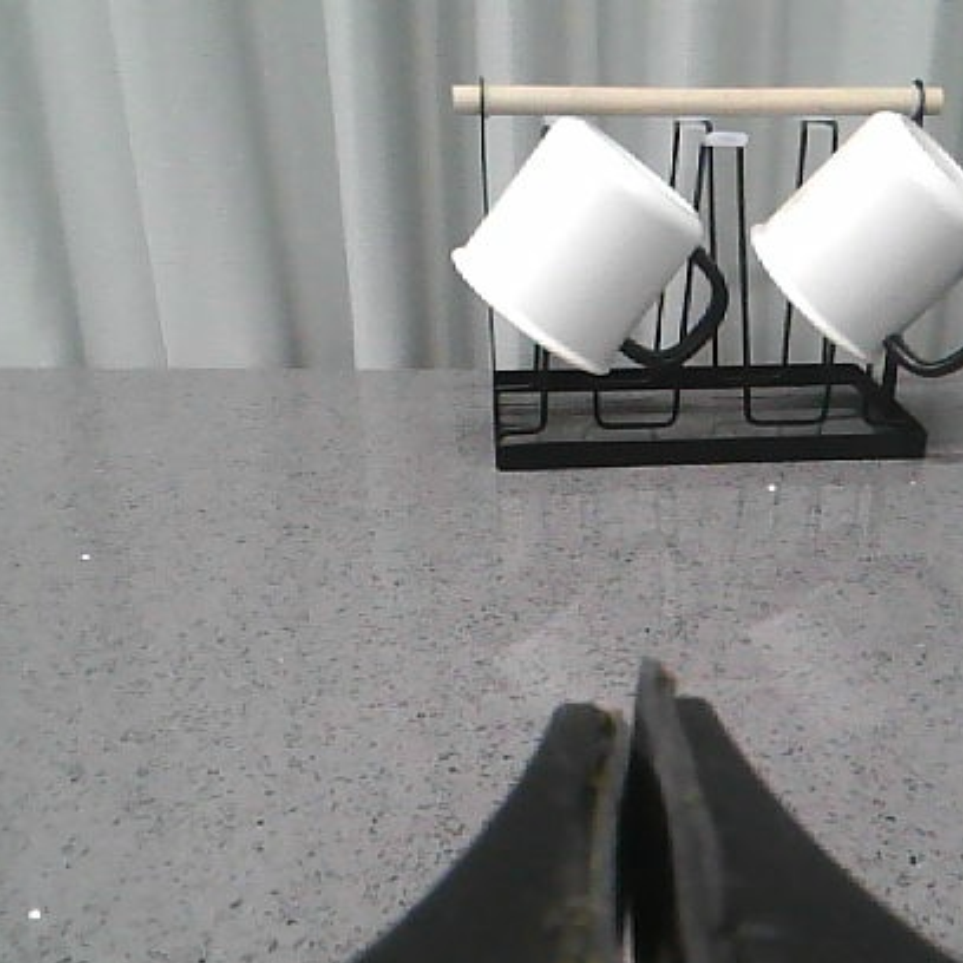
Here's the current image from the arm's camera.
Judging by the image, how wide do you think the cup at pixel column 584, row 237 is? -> 12.6 centimeters
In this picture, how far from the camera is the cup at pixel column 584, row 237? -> 51.5 centimeters
